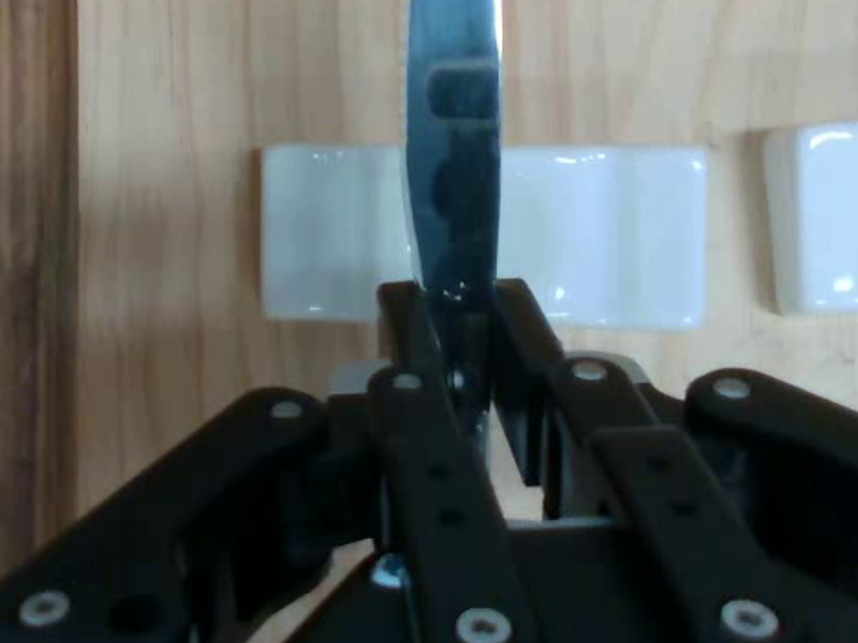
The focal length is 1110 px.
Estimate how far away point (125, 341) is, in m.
0.284
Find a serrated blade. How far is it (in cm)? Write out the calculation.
Location: (453, 21)
Edge pixels: (407, 62), (499, 62)
Apparent size = 499 - 407 = 92 px
True size ≈ 1.5 cm
Distance = focal length * true size / apparent size = 1110 * 1.5 / 92 = 18.1 cm
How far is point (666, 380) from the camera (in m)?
0.266
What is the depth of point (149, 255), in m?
0.286
